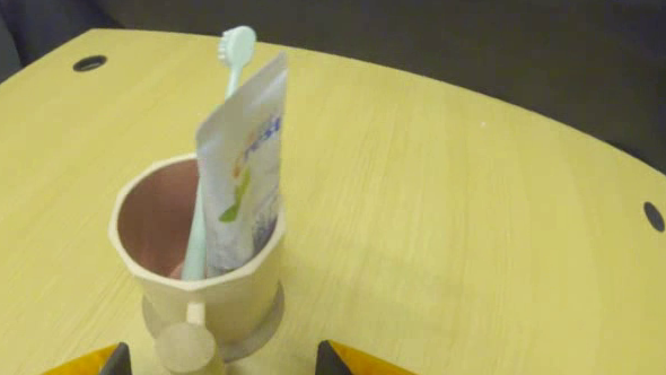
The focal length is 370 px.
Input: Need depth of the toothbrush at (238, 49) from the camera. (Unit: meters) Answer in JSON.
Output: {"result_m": 0.133}
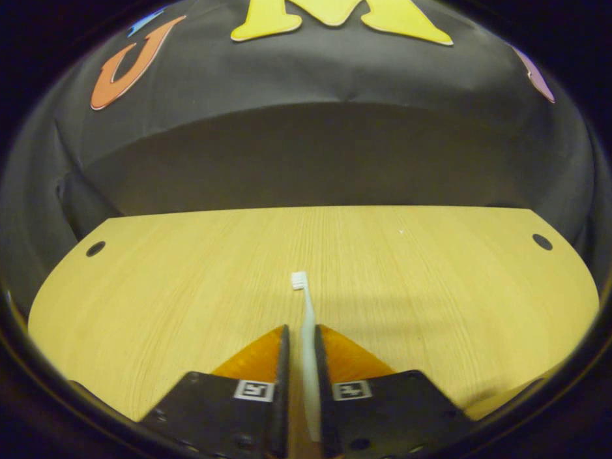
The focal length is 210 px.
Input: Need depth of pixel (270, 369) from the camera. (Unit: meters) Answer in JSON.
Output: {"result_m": 0.084}
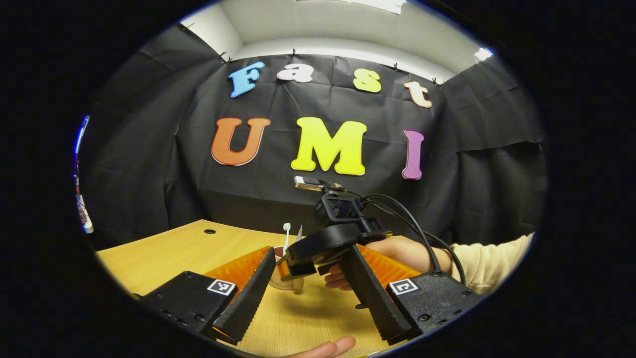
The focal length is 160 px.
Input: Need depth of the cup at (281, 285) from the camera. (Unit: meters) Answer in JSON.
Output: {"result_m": 0.280}
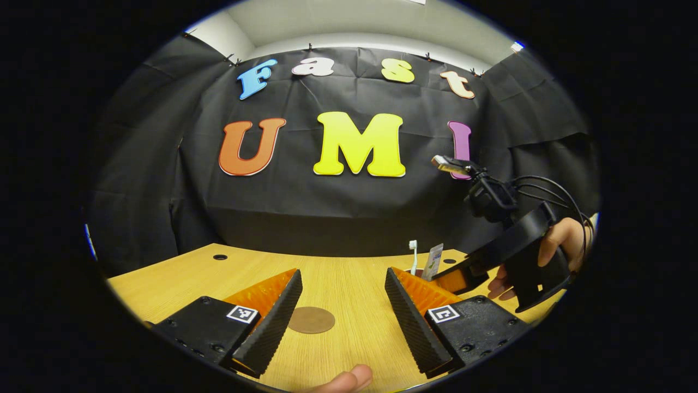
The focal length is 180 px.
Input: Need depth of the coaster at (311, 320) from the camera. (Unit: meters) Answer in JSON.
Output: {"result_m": 0.228}
